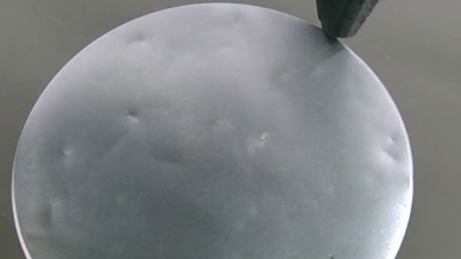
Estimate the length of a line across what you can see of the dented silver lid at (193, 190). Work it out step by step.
Physical size ≈ 7.7 cm
Endpoints: (13, 190), (411, 190)
Apparent size = 411 − 13 = 398 px
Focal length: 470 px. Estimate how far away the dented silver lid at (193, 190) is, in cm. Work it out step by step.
Depth = focal length × physical size / apparent size = 470 × 7.7 / 398 = 9.1 cm
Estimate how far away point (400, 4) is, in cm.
19.3
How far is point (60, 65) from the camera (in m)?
0.183
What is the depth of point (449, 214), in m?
0.157
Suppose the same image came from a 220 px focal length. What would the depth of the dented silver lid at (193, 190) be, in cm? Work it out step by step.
Depth = focal length × physical size / apparent size = 220 × 7.7 / 398 = 4.3 cm
